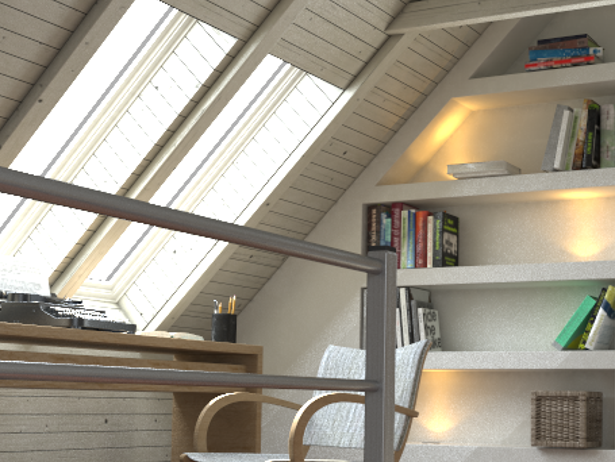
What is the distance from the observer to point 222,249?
4.43m

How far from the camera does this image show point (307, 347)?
475 cm

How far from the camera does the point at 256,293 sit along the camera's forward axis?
16.1 ft

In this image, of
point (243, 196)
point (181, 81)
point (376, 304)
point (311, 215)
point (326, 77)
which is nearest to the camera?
point (376, 304)

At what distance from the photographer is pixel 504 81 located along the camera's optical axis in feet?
14.6

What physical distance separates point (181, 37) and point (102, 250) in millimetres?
743

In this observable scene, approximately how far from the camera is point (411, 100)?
4565 mm

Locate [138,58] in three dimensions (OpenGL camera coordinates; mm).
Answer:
(-518, 530, -3829)

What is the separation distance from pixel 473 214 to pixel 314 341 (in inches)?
31.9

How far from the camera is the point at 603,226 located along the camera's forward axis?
4378 mm

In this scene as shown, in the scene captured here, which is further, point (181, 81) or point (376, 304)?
point (181, 81)

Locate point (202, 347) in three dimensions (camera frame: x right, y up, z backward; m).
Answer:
(-0.35, -0.39, -4.02)

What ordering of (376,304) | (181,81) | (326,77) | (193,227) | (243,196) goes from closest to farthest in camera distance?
1. (193,227)
2. (376,304)
3. (181,81)
4. (326,77)
5. (243,196)

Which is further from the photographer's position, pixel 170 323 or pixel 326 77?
pixel 170 323

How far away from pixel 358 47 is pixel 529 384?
141 cm

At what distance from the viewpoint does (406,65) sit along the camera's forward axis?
4.38 meters

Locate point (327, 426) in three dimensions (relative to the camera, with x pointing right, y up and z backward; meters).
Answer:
(0.06, -0.60, -3.65)

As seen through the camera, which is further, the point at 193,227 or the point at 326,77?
the point at 326,77

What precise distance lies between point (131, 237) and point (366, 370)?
9.84ft

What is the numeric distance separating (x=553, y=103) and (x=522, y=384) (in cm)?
109

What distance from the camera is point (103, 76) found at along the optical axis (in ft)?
12.7

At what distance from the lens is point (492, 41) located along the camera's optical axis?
450 cm

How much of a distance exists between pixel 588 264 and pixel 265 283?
1375 millimetres
